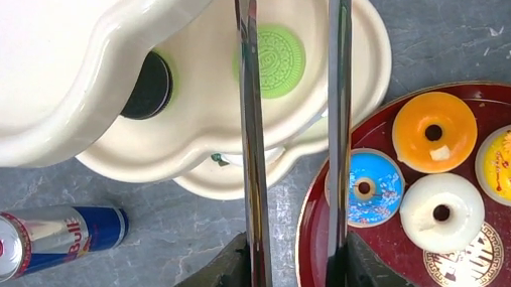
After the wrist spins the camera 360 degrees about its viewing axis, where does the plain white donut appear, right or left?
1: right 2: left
1: right

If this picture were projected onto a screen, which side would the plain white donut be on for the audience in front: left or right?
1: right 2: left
1: right

